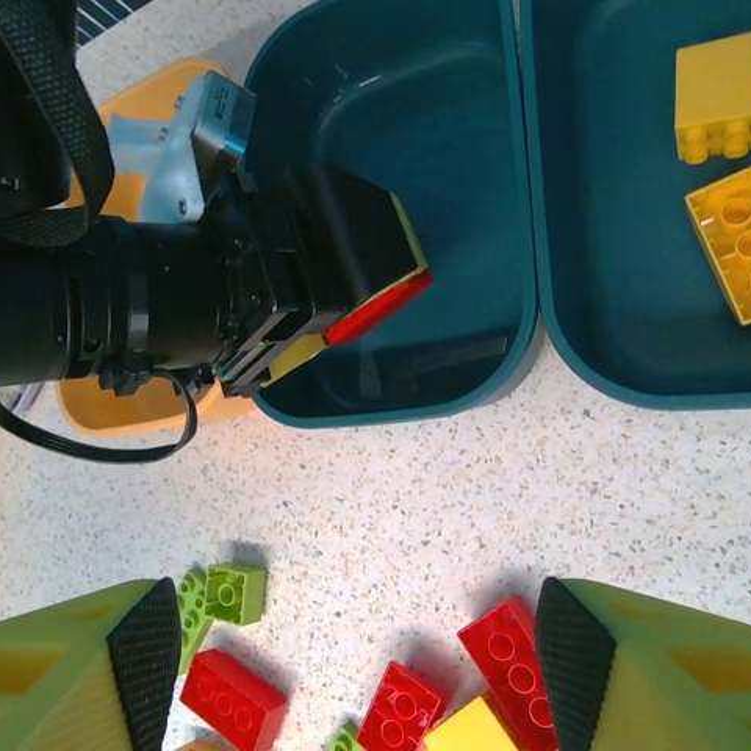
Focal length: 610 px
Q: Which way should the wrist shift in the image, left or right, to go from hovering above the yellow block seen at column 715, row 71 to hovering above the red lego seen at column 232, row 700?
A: Left.
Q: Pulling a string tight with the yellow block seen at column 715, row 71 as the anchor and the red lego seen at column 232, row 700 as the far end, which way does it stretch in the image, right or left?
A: Left.
